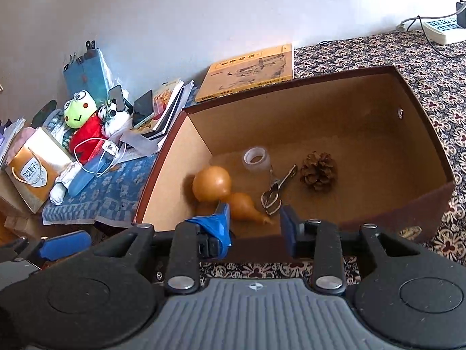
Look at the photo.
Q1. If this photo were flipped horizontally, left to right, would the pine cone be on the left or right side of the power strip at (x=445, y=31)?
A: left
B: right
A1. B

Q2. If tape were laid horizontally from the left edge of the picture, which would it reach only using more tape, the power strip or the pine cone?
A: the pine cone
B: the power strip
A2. B

